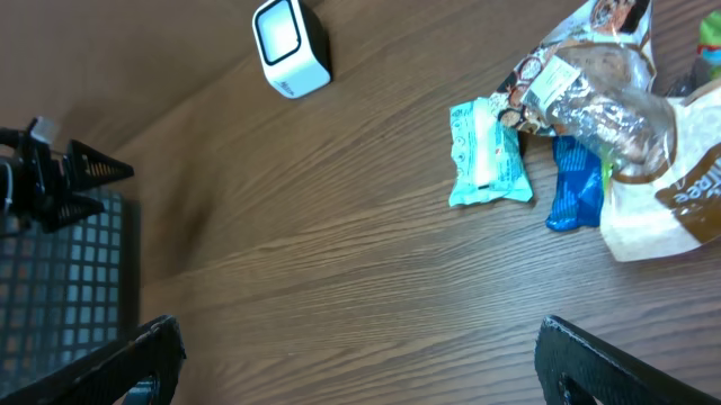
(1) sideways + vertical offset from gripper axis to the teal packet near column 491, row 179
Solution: It's 5 inches right and 2 inches down in the gripper's frame.
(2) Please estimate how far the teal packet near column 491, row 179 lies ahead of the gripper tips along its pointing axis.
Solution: 10 inches in the pointing direction.
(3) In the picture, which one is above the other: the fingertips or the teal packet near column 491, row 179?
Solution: In the picture, the teal packet near column 491, row 179 is above the fingertips.
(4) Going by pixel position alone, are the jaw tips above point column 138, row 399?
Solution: Yes.
